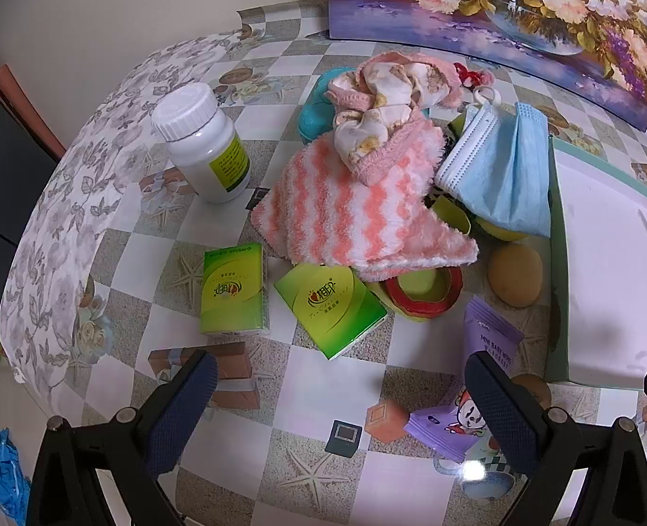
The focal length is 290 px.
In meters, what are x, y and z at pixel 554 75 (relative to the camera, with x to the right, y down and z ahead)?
(0.348, -0.293, 0.269)

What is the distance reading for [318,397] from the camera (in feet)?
0.599

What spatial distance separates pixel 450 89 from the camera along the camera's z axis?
130mm

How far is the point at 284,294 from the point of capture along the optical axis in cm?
19.0

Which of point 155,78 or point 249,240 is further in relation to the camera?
point 155,78

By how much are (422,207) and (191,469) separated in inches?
9.84

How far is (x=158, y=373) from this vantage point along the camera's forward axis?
201mm

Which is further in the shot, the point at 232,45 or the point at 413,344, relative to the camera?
the point at 232,45

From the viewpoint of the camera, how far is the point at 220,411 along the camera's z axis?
7.29 inches

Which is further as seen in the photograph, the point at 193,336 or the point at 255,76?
the point at 255,76

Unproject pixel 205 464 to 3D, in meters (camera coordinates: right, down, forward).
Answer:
(-0.092, 0.152, 0.170)

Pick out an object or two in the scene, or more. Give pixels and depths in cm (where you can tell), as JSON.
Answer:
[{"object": "crumpled pink cloth", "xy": [383, 99], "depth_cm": 11.3}, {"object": "white pill bottle", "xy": [203, 146], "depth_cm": 19.1}, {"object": "red-and-green ring", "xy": [424, 287]}, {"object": "blue face mask", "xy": [507, 170], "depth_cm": 13.9}, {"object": "pink-and-white striped towel", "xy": [360, 213], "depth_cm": 14.7}, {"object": "purple wipes pack", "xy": [489, 342], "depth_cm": 15.1}]

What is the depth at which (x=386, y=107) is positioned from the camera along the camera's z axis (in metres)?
0.115

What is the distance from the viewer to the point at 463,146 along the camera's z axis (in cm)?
15.2

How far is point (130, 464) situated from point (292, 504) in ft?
0.541

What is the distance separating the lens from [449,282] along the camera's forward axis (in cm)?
18.8

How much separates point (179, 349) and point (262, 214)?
0.128 meters

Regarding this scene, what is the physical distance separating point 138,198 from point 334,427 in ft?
0.992
